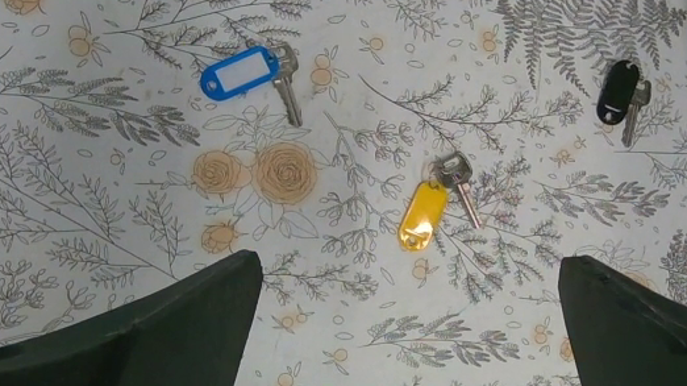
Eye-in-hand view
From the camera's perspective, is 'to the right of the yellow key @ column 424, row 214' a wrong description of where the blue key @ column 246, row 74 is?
Yes
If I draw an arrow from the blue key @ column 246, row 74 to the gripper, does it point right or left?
Right
